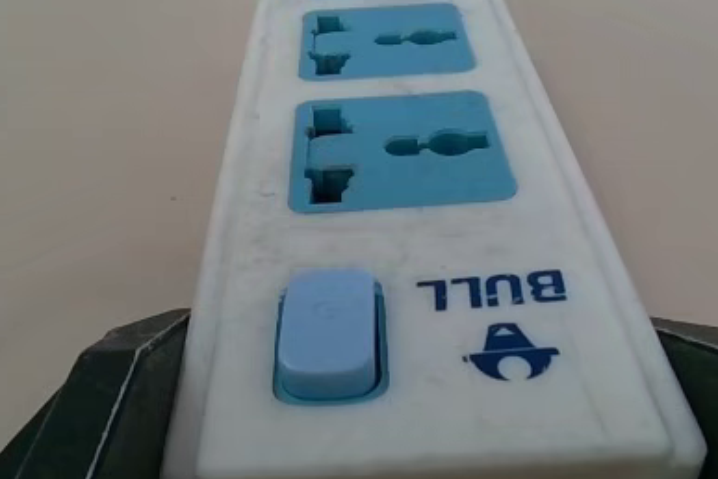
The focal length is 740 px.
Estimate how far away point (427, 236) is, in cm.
9.7
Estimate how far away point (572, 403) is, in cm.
7.4
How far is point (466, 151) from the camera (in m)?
0.119
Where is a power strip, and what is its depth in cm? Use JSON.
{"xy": [431, 401], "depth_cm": 7.5}
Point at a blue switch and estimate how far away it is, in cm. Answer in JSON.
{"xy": [333, 323], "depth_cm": 8.0}
